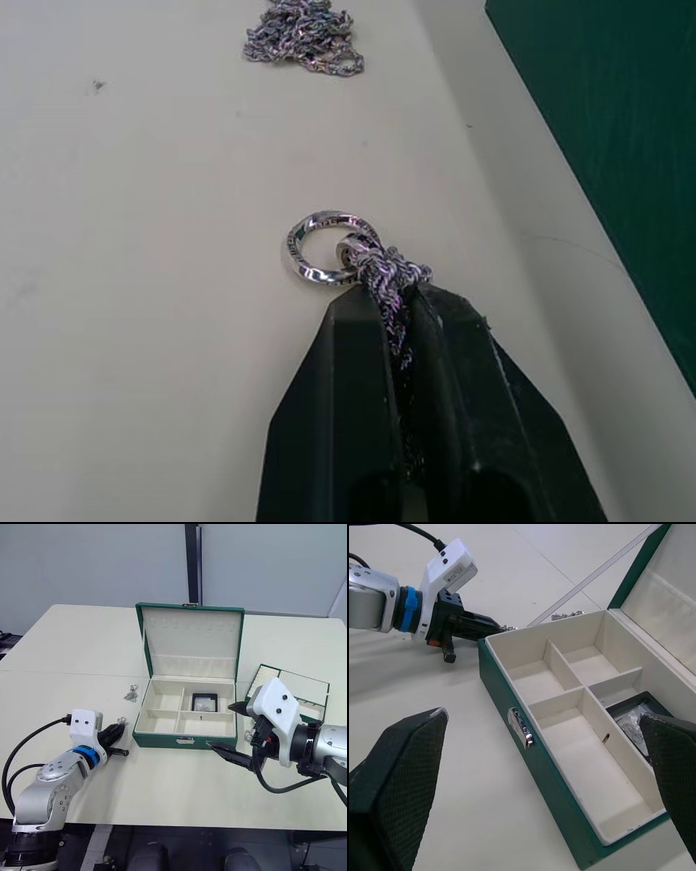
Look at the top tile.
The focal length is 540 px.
Q: At what distance from the camera does the point at (x=266, y=208) appear? Answer in a sentence.
A: The distance between the camera and the point at (x=266, y=208) comes out to 12.4 centimeters.
Q: From this vantage point, how far off is the point at (x=361, y=344)? Answer in a sentence.
A: The point at (x=361, y=344) lies at roughly 7.5 centimeters from the camera.
Q: Any idea how far the point at (x=196, y=208) is from the point at (x=270, y=156)? Answer in a sentence.
A: The Euclidean distance from the point at (x=196, y=208) to the point at (x=270, y=156) measures 2.3 centimeters.
Q: How far is the point at (x=270, y=156) from where the picture was taken? Answer in a sentence.
A: The photo places the point at (x=270, y=156) at a depth of 13.4 centimeters.
Q: What's the camera's distance to the point at (x=403, y=200)? Answer in a sentence.
A: Along the camera's viewing axis, the point at (x=403, y=200) is 12.7 centimeters out.
